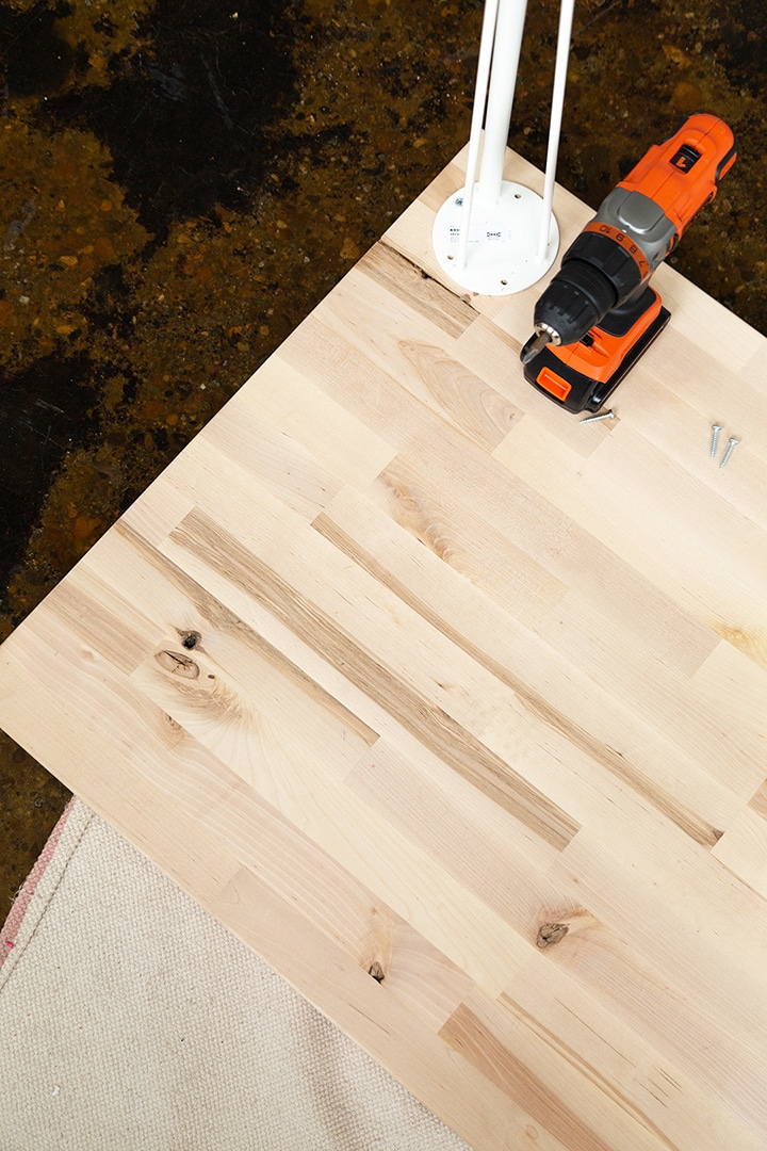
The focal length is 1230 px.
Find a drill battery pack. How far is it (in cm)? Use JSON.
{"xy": [598, 355], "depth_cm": 82.6}
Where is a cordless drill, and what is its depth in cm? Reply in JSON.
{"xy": [623, 269], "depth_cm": 77.1}
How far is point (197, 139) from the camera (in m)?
1.148
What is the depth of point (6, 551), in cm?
111.2
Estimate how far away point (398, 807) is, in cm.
82.4
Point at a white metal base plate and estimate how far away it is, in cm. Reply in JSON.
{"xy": [495, 241], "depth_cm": 88.0}
